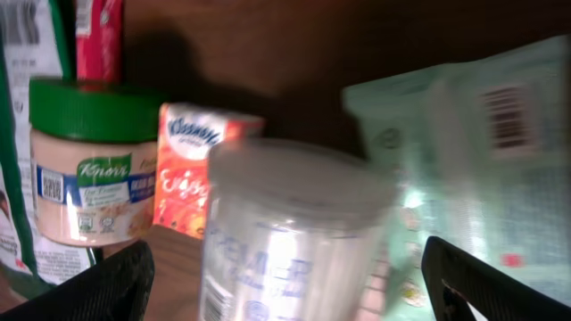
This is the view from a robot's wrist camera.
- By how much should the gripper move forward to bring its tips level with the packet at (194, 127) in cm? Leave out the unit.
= 7.2
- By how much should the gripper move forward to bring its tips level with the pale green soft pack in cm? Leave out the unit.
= 3.8
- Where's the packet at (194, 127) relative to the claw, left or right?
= left
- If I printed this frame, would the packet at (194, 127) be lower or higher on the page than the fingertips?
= Higher
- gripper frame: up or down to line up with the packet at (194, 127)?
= up
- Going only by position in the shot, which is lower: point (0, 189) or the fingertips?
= The fingertips
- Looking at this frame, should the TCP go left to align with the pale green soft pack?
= No
